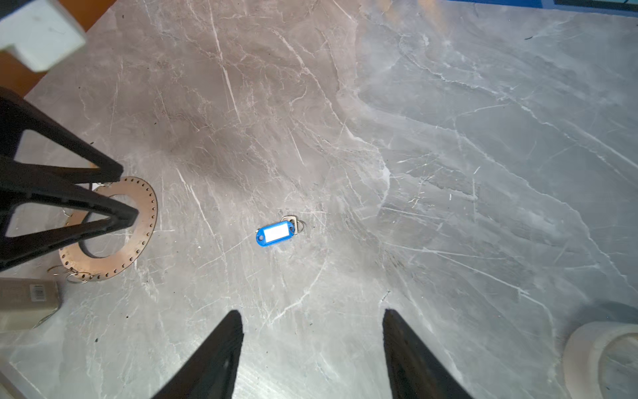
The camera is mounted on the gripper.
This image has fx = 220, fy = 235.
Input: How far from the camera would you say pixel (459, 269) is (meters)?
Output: 0.234 m, roughly.
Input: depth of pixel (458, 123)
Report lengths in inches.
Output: The depth is 11.6 in.
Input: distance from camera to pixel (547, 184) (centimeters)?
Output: Around 25.2 cm.
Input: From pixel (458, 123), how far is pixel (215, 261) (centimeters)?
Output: Roughly 35.3 cm in a straight line.
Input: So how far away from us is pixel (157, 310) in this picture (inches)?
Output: It's about 10.4 in away.
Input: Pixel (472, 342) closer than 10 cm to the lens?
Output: no
